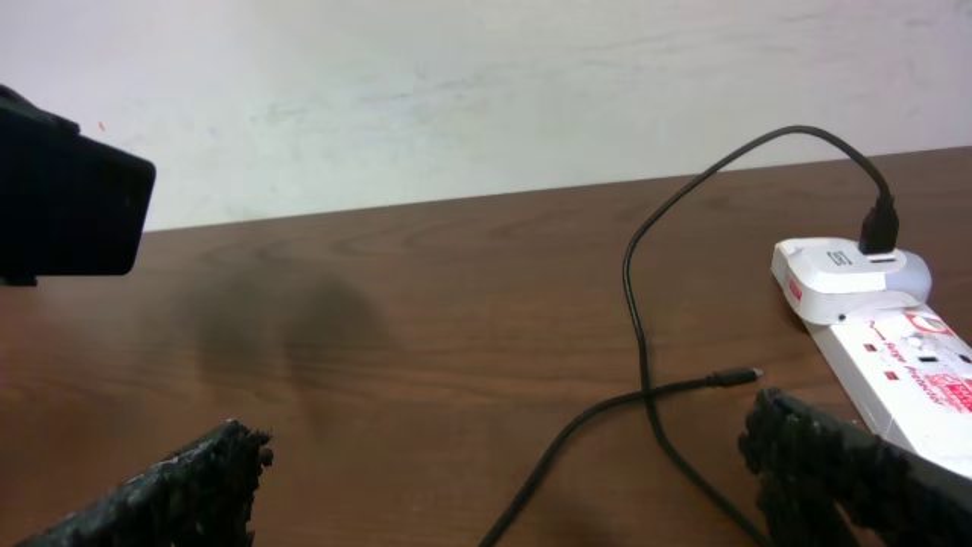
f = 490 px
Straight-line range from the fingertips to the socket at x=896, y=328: 30.3 cm.
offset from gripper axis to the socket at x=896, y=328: 23.8 cm right / 7.6 cm down.
